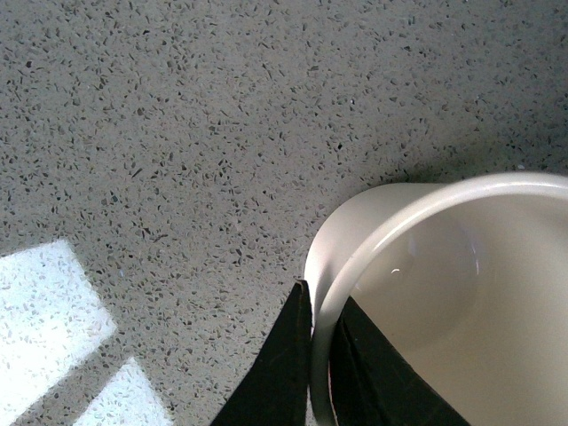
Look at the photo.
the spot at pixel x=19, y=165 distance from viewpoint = 0.155 m
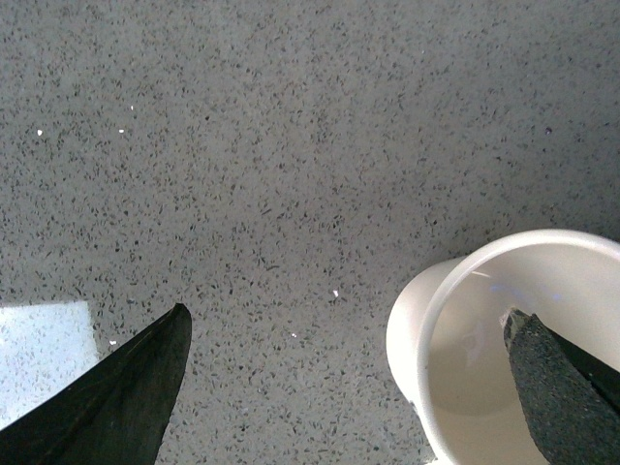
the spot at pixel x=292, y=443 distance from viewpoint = 0.197 m
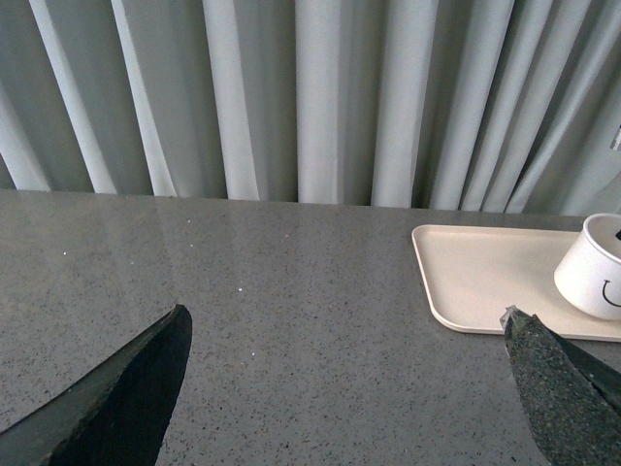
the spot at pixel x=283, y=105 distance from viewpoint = 0.634 m
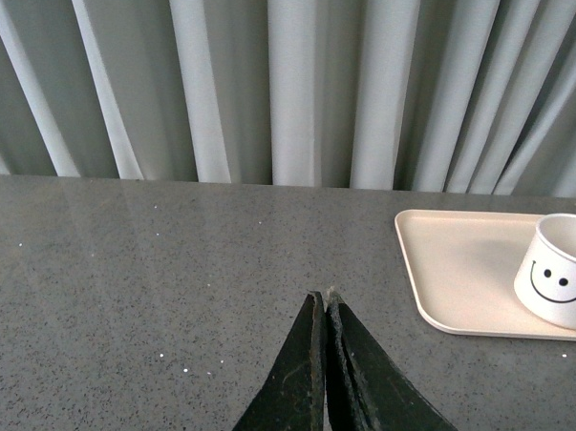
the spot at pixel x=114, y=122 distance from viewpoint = 0.589 m
